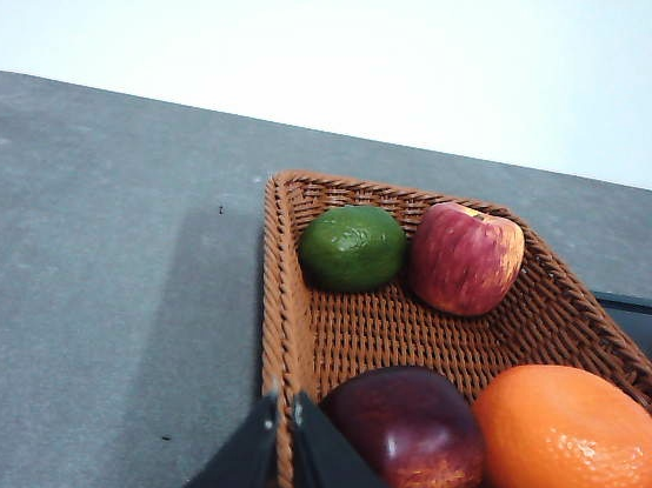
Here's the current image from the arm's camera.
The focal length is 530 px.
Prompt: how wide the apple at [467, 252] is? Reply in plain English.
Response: That'd be about 0.067 meters.

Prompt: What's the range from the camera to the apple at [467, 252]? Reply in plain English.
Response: 0.332 meters from the camera.

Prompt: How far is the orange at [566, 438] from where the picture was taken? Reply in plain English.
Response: Depth: 0.209 meters.

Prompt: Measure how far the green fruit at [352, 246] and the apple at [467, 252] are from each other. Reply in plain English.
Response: ~0.071 meters

